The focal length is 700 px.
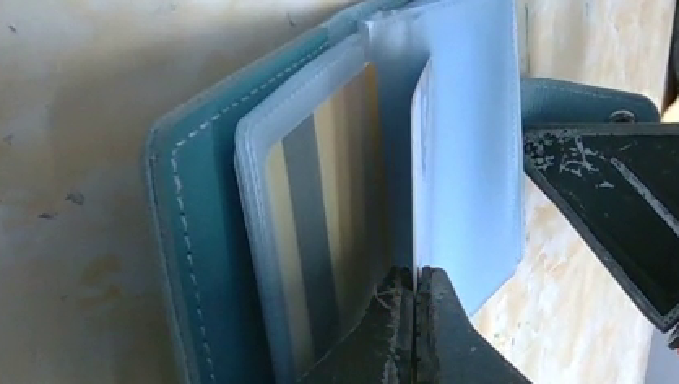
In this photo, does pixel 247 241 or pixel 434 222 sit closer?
pixel 247 241

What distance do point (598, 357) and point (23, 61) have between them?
1.270 feet

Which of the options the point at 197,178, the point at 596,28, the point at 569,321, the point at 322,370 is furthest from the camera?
the point at 569,321

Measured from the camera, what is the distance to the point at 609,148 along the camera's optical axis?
213 mm

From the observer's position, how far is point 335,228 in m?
0.145

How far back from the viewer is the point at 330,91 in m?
0.138

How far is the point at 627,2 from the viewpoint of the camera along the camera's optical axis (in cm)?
33.9

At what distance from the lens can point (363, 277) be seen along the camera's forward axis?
0.513 feet

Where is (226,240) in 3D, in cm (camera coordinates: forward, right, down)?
(12.2, -1.9, 0.8)

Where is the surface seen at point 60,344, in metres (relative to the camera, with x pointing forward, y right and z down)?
(0.111, -0.042, 0.023)

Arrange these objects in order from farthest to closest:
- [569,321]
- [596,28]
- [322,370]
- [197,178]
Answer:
[569,321] > [596,28] > [197,178] > [322,370]

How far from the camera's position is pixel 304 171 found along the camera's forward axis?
132 millimetres

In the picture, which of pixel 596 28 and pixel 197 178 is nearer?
pixel 197 178

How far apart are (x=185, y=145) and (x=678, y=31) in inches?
16.32

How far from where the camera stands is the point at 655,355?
626 millimetres

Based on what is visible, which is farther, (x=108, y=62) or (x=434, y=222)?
(x=434, y=222)

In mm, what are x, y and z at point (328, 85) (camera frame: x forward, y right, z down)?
(136, -2, -20)

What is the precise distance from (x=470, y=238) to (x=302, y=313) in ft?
0.271

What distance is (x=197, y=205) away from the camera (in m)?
0.115

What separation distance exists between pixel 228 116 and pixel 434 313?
47mm

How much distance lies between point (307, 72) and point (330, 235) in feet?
0.109

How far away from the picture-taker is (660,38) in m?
0.405

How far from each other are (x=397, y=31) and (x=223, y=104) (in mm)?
61
